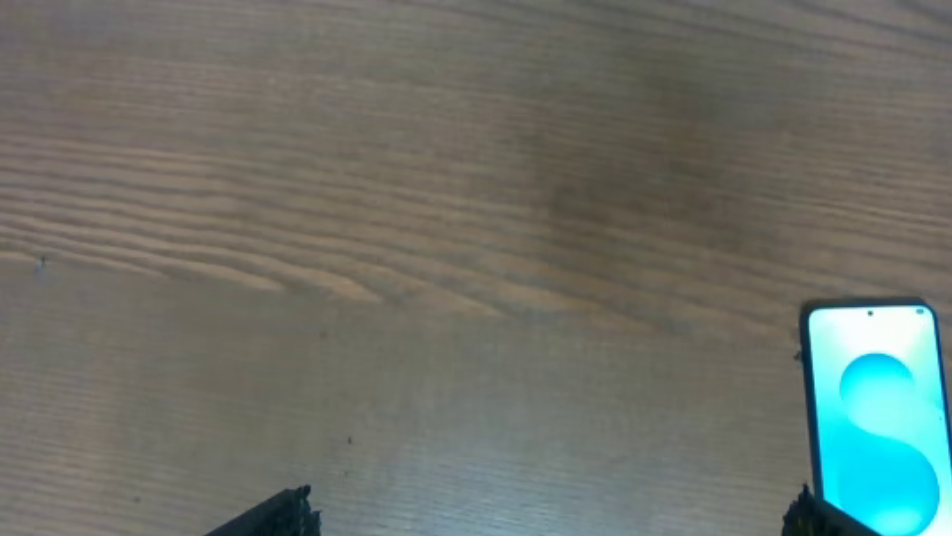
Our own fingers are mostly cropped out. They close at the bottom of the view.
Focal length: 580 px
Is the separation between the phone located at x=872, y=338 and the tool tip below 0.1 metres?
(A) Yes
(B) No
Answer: B
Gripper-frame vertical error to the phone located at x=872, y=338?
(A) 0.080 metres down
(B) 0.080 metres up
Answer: A
